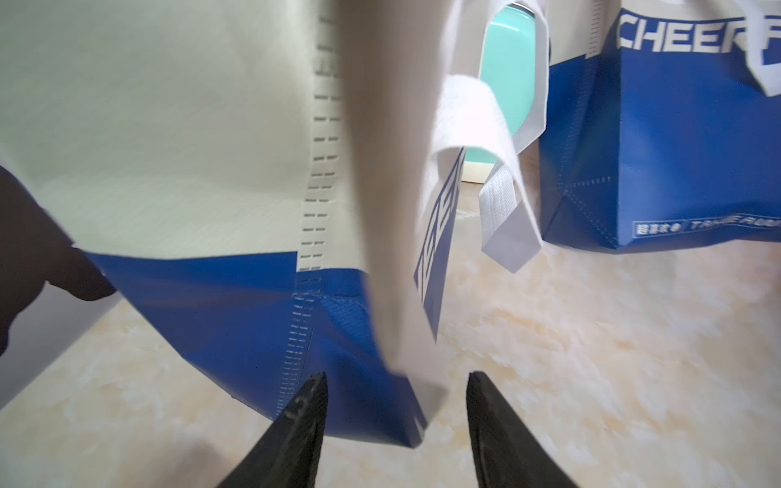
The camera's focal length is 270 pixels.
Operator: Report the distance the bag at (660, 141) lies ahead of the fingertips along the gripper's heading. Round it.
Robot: 6 in
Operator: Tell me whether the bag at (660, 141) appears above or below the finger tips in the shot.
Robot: Above
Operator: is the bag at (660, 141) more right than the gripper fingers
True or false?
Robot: True
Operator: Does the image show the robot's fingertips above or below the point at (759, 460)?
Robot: Above
